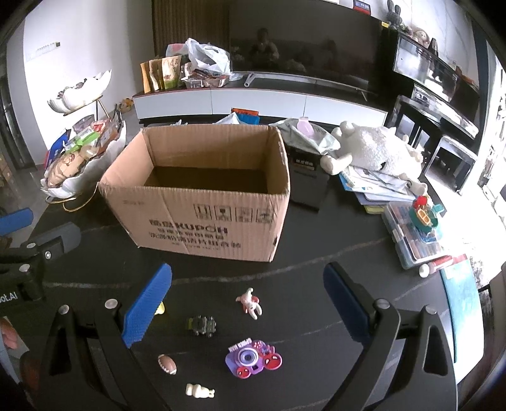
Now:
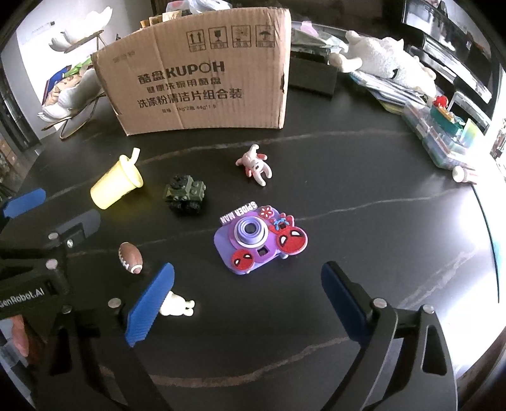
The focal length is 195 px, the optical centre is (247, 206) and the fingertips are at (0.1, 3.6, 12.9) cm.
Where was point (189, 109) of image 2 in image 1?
[195, 247]
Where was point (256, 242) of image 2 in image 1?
[251, 363]
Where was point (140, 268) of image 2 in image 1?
[175, 371]
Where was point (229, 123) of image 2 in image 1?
[229, 257]
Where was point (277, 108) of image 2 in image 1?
[269, 253]
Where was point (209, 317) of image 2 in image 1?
[224, 399]
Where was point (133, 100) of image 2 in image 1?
[144, 230]
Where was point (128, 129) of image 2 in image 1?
[138, 243]
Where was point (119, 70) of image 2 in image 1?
[128, 209]
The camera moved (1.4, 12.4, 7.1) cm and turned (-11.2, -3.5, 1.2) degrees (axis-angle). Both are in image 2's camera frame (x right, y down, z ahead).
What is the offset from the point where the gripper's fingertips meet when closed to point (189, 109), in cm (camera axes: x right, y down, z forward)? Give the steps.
Match in image 1: (195, 247)
Lens distortion: too large to triangulate
Depth ≈ 20.9 cm
Right of the camera ≈ -7.1 cm
Down from the camera ≈ -11.7 cm
Offset = (right, down, depth) - fingertips = (-7.1, -11.7, 20.9) - (0.1, 3.6, 12.9) = (-7.2, -15.3, 8.0) cm
Between the fingers? no
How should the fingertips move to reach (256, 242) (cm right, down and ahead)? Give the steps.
Match in image 1: (251, 363)
Lens distortion: too large to triangulate
Depth ≈ 13.5 cm
Right of the camera = (x - centre x) × depth / focal length = (256 - 247) × 13.5 / 195 = 0.6 cm
Down from the camera = (y - centre y) × depth / focal length = (242 - 206) × 13.5 / 195 = 2.5 cm
Offset = (right, down, depth) - fingertips = (0.6, 2.5, 13.5) - (0.1, 3.6, 12.9) = (0.5, -1.1, 0.6) cm
Between the fingers? maybe
